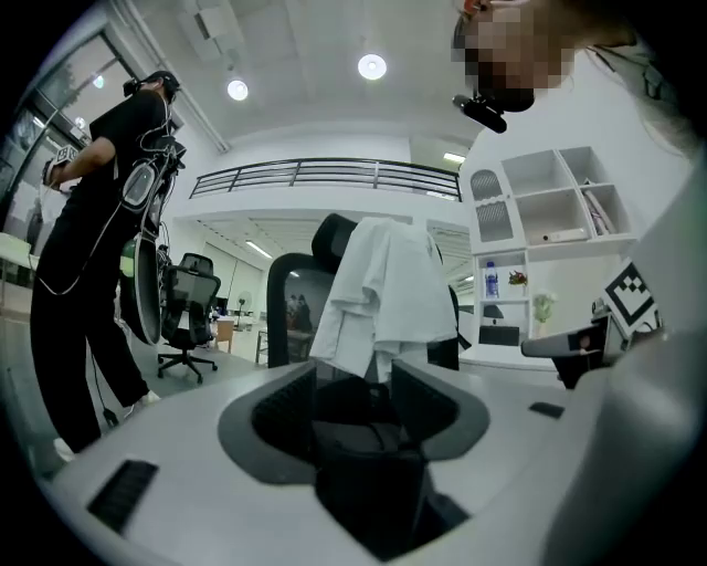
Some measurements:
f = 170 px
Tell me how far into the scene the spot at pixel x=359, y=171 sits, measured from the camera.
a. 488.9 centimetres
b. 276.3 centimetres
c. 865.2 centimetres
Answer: b.
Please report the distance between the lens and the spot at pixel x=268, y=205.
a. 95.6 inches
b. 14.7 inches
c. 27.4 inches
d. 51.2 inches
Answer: a.
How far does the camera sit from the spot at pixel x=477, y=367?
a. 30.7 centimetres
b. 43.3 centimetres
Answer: b.
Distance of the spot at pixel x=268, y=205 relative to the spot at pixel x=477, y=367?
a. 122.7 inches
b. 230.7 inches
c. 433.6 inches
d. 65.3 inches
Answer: a.
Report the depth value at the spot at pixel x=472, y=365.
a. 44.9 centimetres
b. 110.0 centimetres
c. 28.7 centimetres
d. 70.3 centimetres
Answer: a.
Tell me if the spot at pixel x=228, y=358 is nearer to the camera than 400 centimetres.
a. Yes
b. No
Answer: a.
